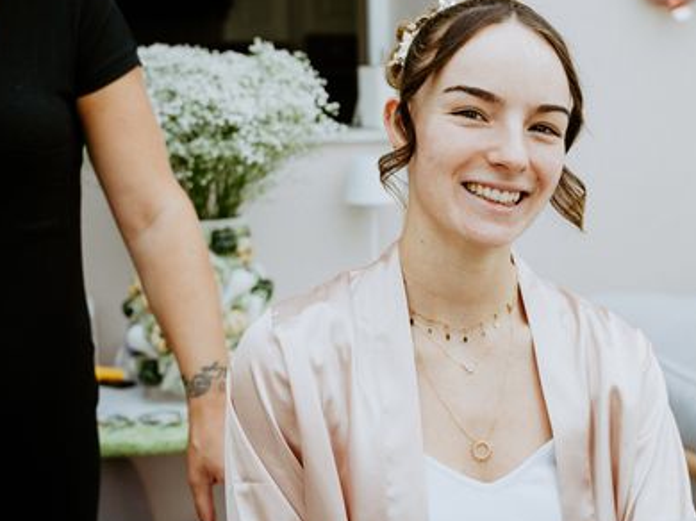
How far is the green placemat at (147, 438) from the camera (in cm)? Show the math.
Edges: (99, 442), (185, 439)
Actual size ≈ 14.8 cm
Size in the image = √((185 − 99)² + (442 − 439)²) = 86 px
Focal length ≈ 1150 px
Distance from the camera = focal length × actual size / size in the image = 1150 × 14.8 / 86 = 197.9 cm
